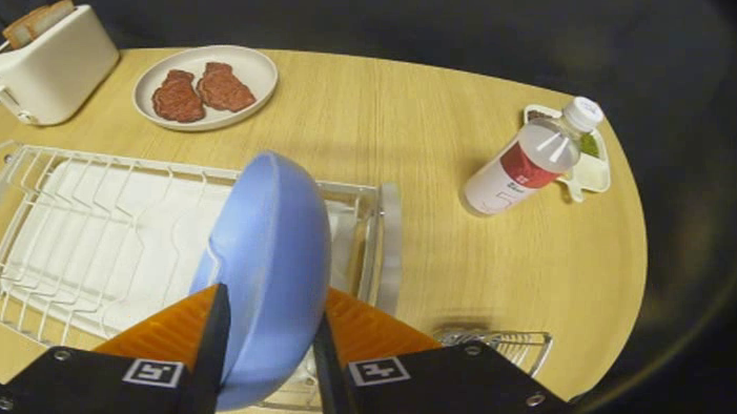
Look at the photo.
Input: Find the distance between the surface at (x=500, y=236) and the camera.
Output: 14.7 in
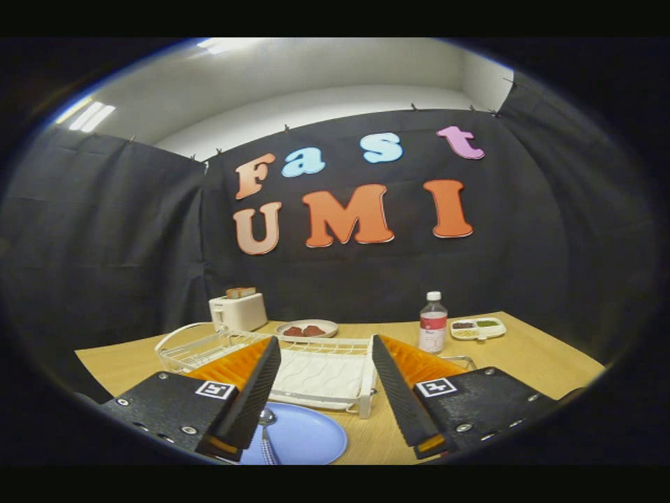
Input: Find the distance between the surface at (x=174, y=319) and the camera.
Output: 34.4 in
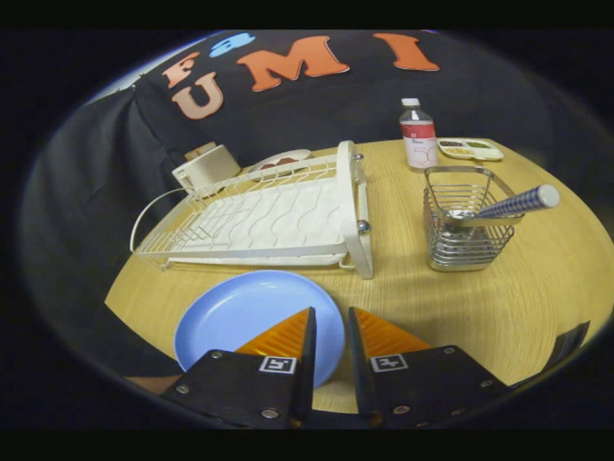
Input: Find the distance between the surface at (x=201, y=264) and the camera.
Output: 13.5 in
